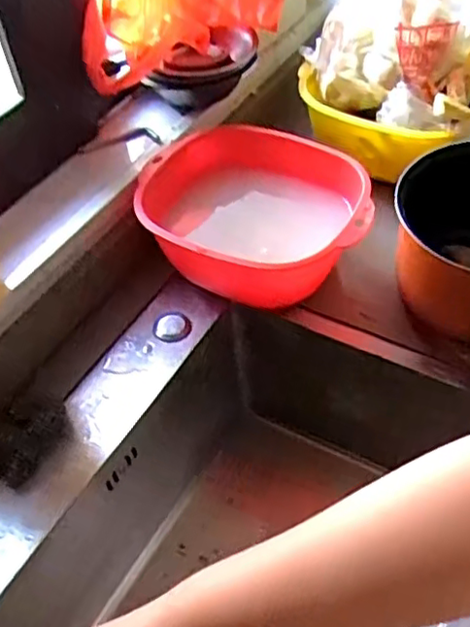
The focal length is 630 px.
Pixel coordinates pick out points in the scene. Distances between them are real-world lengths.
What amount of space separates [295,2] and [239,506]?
658 millimetres

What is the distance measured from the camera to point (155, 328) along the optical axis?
0.663 meters

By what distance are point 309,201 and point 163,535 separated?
0.406m

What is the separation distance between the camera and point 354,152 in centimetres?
75.7

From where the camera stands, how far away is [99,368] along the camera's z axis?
632 millimetres

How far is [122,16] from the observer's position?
2.267 ft

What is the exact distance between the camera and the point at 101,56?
711 millimetres

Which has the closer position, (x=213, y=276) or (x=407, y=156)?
(x=213, y=276)

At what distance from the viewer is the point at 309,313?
0.670 m

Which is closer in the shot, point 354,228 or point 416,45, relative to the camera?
point 354,228

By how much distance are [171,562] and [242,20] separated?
23.84 inches

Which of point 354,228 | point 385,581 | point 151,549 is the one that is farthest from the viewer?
point 151,549

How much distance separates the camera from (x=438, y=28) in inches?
27.13

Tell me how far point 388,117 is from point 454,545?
558 millimetres

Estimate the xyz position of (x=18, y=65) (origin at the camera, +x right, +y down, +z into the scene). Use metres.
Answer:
(-0.199, -0.226, 0.642)

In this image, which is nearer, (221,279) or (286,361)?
(221,279)

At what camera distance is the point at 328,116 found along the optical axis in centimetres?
74.2

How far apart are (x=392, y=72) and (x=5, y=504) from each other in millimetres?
591

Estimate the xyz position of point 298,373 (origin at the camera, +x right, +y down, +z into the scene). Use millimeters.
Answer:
(74, 71, 721)

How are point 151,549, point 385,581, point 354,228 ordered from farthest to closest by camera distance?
point 151,549
point 354,228
point 385,581

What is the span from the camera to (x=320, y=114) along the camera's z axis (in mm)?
746

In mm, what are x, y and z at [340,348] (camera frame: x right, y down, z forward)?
(110, 38, 654)

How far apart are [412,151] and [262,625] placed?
561 millimetres
